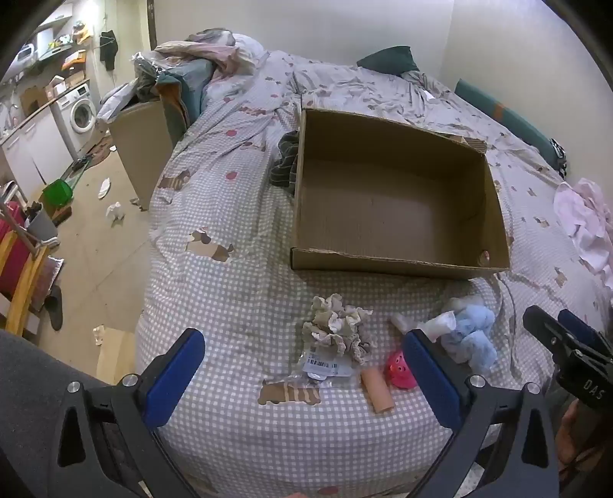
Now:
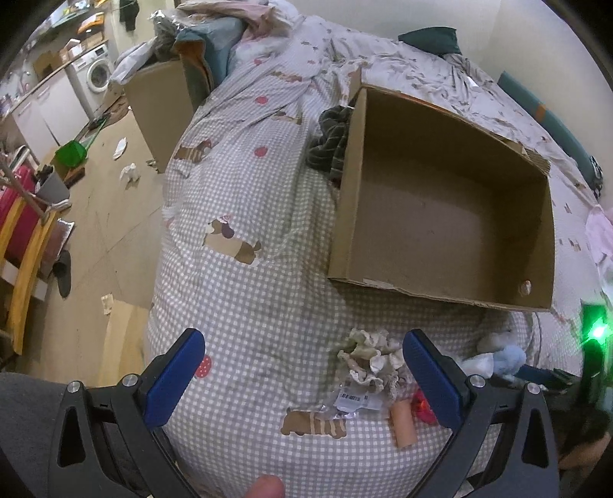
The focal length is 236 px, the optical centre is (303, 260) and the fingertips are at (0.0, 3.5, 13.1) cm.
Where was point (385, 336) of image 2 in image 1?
[338, 300]
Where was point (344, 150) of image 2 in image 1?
[296, 164]
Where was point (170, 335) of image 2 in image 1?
[158, 324]
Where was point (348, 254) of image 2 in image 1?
[292, 229]
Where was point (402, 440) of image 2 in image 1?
[379, 406]
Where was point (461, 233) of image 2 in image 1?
[414, 222]
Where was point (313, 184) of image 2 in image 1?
[276, 197]
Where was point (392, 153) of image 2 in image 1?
[339, 162]
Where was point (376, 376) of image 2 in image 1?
[335, 334]
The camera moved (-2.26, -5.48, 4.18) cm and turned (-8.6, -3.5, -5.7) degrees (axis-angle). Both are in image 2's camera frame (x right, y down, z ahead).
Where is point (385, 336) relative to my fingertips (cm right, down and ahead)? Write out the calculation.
Match in image 1: (338, 300)
Lens distortion: small
Without the rotation = (338, 300) rotated by (8.6, 3.5, 5.7) degrees = (350, 268)
Disparity in y = 268 - 336 = -68 px
Pixels from centre = 268 - 260 = 8 px
Depth = (focal length · move down - pixels from centre · move ahead) / disparity = (236 · (-5.48) - 8 · 4.18) / (-68) = (-1293.28 - 33.44) / (-68) = -1326.72 / (-68) = 19.5 cm
Right of the camera ≈ 7.2 cm
Down from the camera ≈ 6.7 cm
Offset = (right, down, depth) - fingertips = (7.2, 6.7, 19.5) - (0.0, 3.5, 13.1) = (7.2, 3.2, 6.4) cm
Would closing now pinch that exact spot? no
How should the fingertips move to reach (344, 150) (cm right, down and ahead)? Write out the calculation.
Match in image 1: (296, 164)
Lens distortion: too large to triangulate
Depth ≈ 28.2 cm
Right of the camera ≈ 5.3 cm
Down from the camera ≈ -14.4 cm
Offset = (right, down, depth) - fingertips = (5.3, -14.4, 28.2) - (0.0, 3.5, 13.1) = (5.3, -17.9, 15.1) cm
Would closing now pinch that exact spot? no
